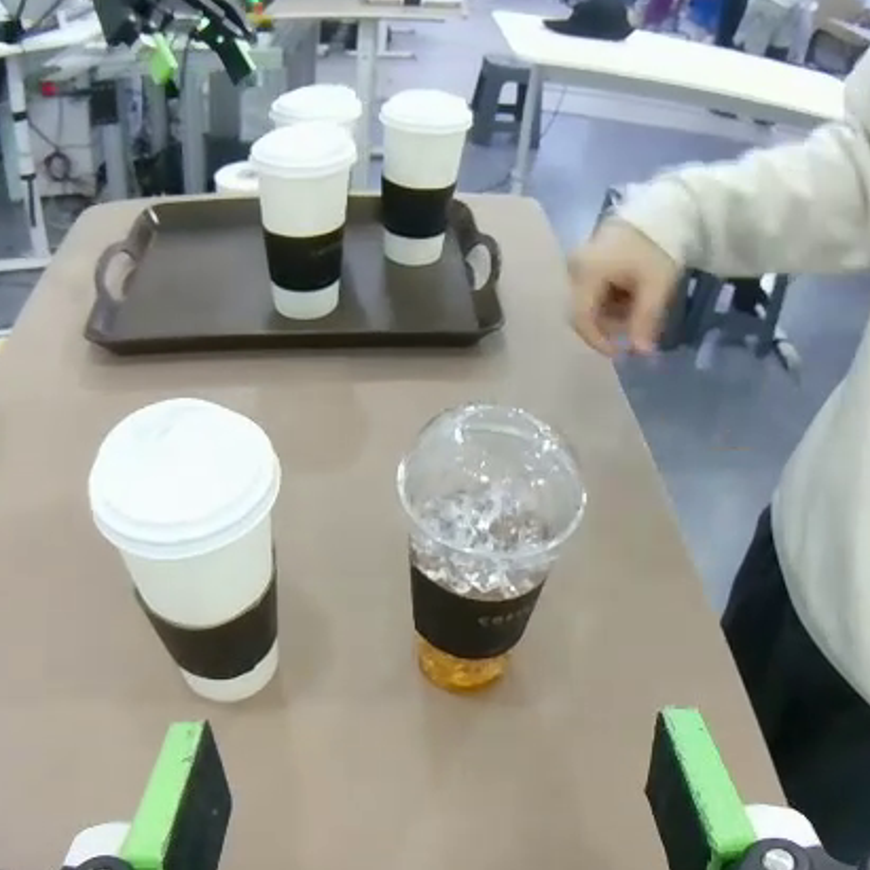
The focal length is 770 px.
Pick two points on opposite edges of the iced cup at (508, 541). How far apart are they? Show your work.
Physical size ≈ 8.2 cm
Edges: (409, 554), (573, 534)
Size in the image = sqrt((573 - 409)^2 + (554 - 534)^2) = 165 px
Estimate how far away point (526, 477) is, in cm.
33.8
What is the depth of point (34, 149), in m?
2.433
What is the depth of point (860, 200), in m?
0.518
